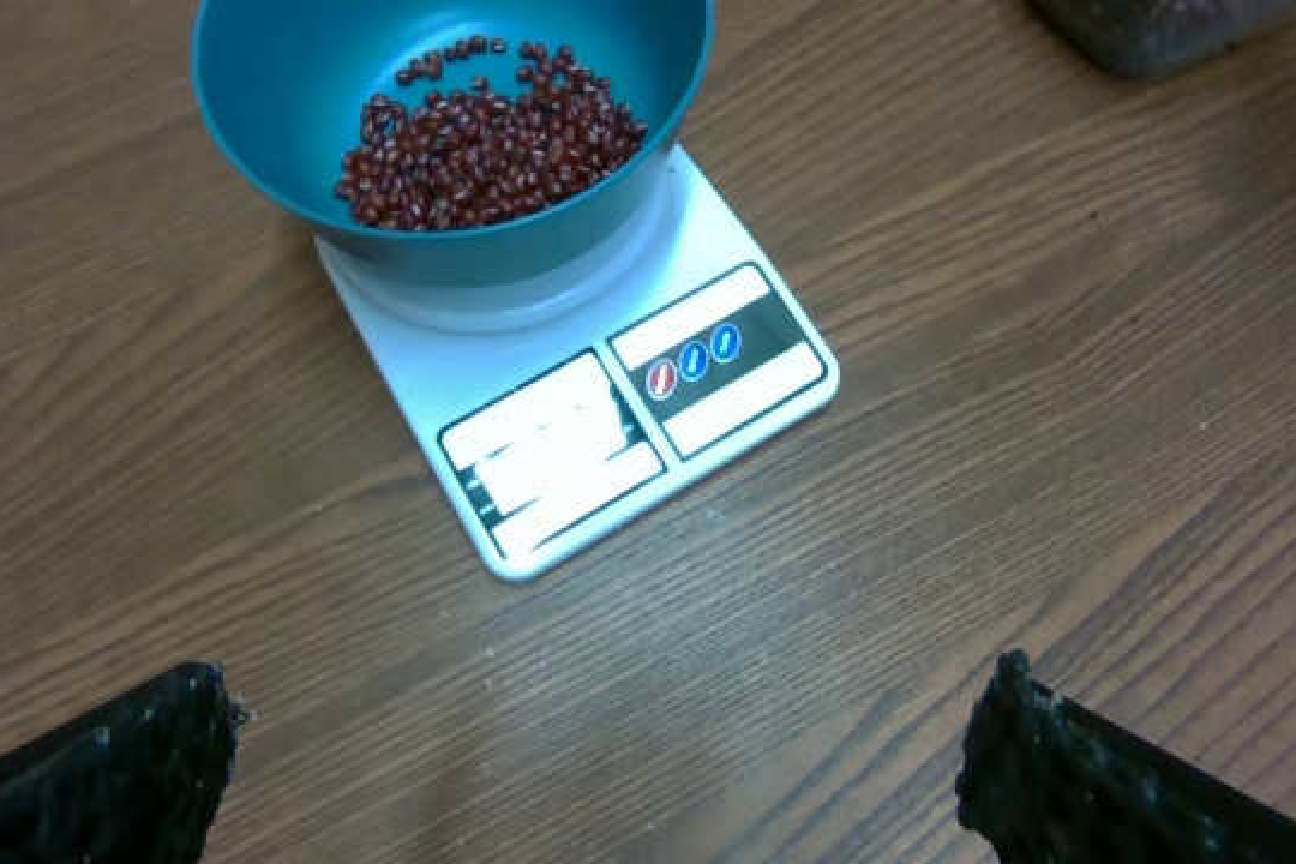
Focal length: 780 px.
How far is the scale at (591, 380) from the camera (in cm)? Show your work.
True size ≈ 15.0 cm
Edges: (408, 418), (741, 228)
Size in the image = √((741 - 408)² + (418 - 228)²) = 383 px
Distance = focal length · true size / size in the image = 780 · 15.0 / 383 = 30.5 cm
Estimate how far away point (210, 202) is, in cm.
35.1
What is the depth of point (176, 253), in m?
0.34
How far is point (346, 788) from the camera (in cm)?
26.7
